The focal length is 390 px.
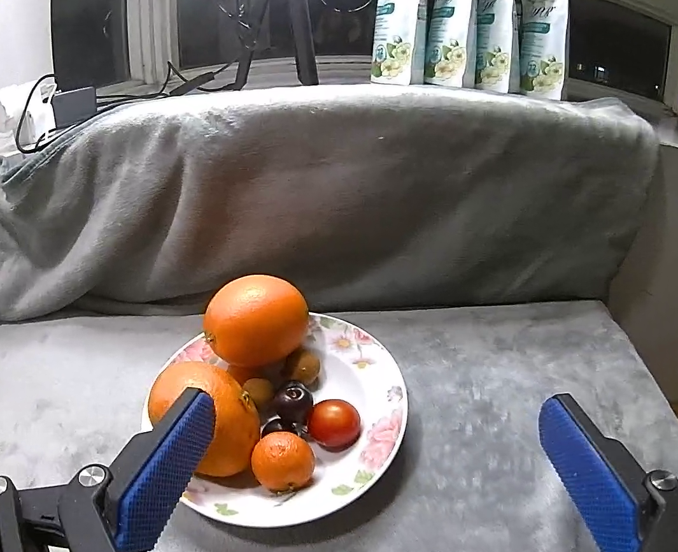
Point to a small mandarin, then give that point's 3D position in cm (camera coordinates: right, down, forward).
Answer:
(284,460), at (-3.2, 10.0, 19.7)

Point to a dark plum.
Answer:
[292,400]

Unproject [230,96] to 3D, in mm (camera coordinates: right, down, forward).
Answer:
(-92, -147, 292)

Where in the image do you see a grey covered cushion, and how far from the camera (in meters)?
(307, 198), 0.309 meters

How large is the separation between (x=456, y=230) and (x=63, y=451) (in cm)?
37.5

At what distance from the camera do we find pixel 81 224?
1.087 ft

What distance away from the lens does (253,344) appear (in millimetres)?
248

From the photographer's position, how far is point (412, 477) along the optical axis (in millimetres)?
218

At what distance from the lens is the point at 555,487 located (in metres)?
0.193

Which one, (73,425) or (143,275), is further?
(143,275)

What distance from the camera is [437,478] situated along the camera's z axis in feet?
0.708

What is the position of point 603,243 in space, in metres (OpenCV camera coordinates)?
(0.252, -0.033, 0.314)

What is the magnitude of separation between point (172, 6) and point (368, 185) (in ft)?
3.301

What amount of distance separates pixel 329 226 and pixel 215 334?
13.0 cm

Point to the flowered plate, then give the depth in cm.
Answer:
[377,390], 25.5 cm

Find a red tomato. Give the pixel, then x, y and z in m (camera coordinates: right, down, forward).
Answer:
(332, 424), at (-0.005, 0.090, 0.228)

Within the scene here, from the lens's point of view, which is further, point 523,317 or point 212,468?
point 523,317

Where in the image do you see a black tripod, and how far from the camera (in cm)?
(300, 10), 31.7 cm

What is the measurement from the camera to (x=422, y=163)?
293 millimetres

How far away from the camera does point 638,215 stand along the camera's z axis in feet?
0.963

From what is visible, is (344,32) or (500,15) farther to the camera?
(344,32)

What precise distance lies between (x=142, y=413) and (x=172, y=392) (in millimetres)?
100

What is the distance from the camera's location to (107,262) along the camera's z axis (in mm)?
329
